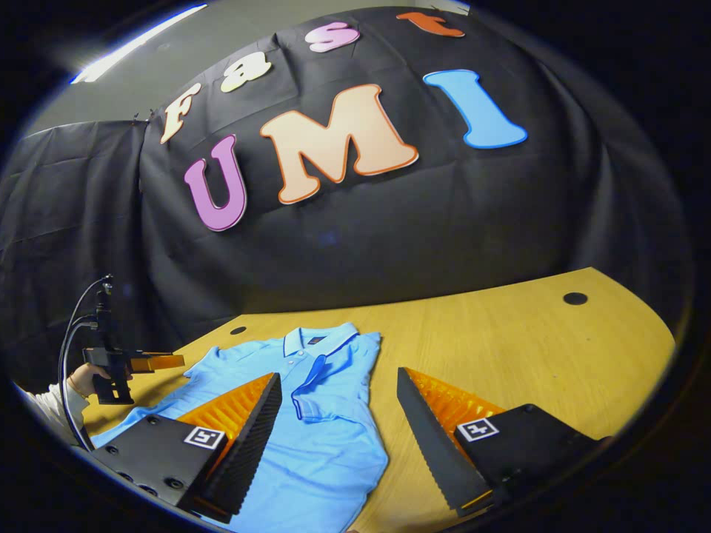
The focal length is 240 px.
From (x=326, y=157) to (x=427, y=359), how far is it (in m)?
0.53

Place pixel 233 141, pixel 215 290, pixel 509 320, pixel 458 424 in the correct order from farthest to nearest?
pixel 215 290
pixel 233 141
pixel 509 320
pixel 458 424

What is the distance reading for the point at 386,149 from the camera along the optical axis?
0.48m

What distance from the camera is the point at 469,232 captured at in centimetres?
48.5

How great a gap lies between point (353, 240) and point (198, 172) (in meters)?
0.58

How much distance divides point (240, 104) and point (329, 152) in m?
0.41

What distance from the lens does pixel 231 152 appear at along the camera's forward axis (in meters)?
0.55

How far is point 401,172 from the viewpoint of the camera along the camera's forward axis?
48.7 cm

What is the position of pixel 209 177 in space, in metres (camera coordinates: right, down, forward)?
(-0.452, -0.326, 0.593)

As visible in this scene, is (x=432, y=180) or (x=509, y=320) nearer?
(x=509, y=320)

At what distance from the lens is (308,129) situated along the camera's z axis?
50.4 centimetres

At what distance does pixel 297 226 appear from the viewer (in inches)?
22.98

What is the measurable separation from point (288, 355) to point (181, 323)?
2.450 feet

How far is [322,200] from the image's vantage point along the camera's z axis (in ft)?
1.80

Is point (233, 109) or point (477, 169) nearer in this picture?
point (477, 169)

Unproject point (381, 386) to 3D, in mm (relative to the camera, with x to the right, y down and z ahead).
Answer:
(38, 182, 281)

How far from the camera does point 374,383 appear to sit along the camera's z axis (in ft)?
0.95

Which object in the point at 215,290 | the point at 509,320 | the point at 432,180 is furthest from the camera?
the point at 215,290

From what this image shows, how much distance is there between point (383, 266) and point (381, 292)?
0.07 m

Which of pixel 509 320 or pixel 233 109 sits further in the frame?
pixel 233 109

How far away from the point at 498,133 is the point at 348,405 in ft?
2.17

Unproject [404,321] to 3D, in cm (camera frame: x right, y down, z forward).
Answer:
(10.0, 12.7, 46.5)

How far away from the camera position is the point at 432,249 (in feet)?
1.71
